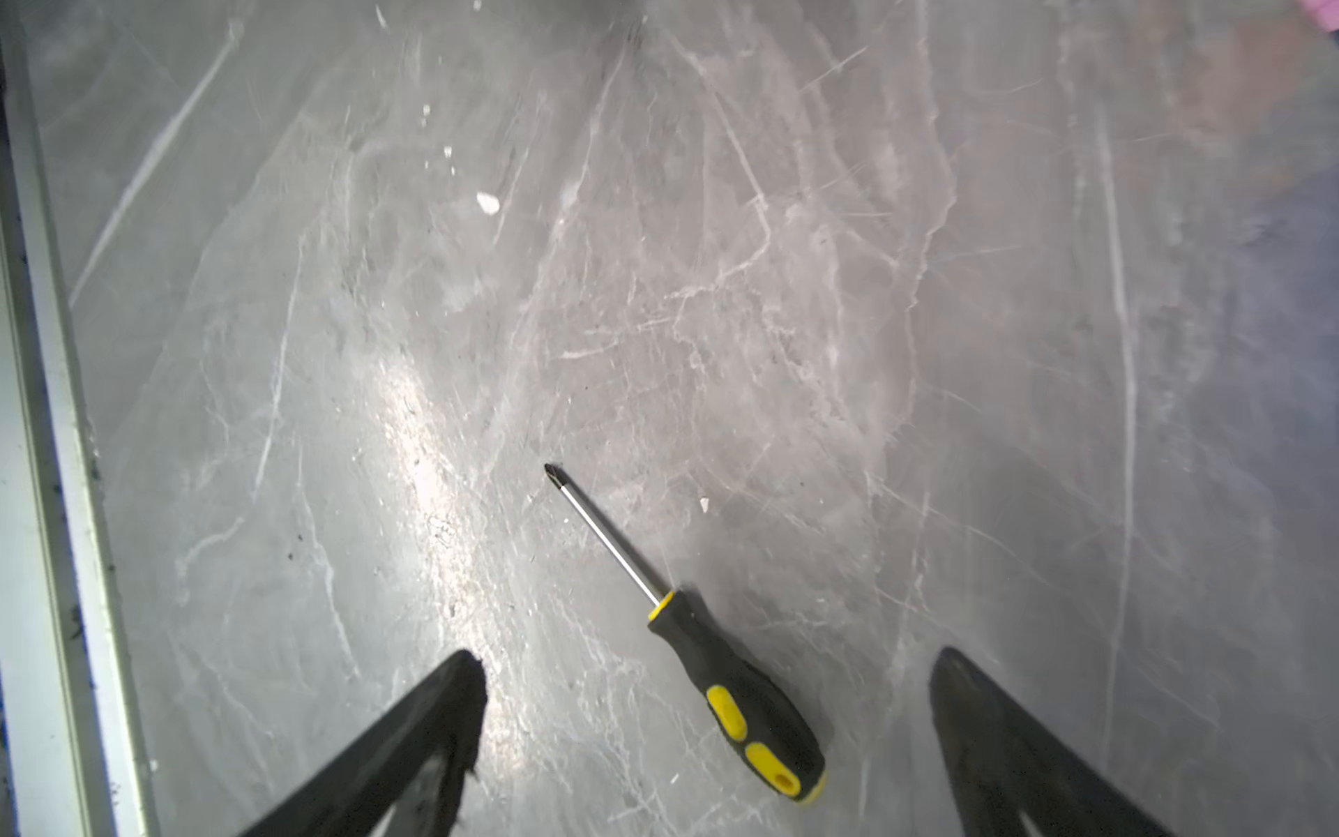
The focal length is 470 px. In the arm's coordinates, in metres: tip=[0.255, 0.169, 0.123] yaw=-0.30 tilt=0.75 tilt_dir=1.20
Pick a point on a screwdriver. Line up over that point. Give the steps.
Screwdriver: at (764, 727)
Where the gripper would land: (667, 609)
Gap right in the picture ≈ 0.035 m
Gap up in the picture ≈ -0.037 m
Picture right, in the arm's axes = (cos(yaw), sin(yaw)) = (cos(-0.30), sin(-0.30)) = (0.955, -0.296)
Picture up, in the arm's axes = (-sin(yaw), cos(yaw)) = (0.296, 0.955)
Move = gap right × picture right + gap up × picture up = 0.035 × (0.955, -0.296) + (-0.037) × (0.296, 0.955) = (0.022, -0.046) m
Target = tip + move = (0.255, 0.169) + (0.022, -0.046) = (0.277, 0.123) m
Distance to move = √(0.022² + (-0.046)²) = 0.051 m
Lined up to begin with (within 0.02 m)? 0.051 ≥ 0.02, so no
